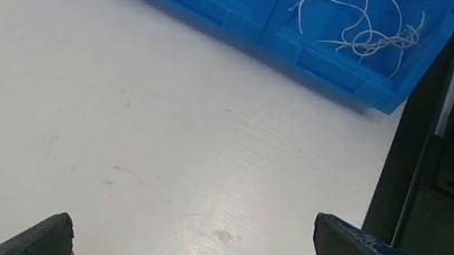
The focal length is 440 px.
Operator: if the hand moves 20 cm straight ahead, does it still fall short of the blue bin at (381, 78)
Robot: Yep
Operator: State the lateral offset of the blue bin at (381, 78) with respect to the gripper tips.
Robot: My estimate is 17.8 cm right.
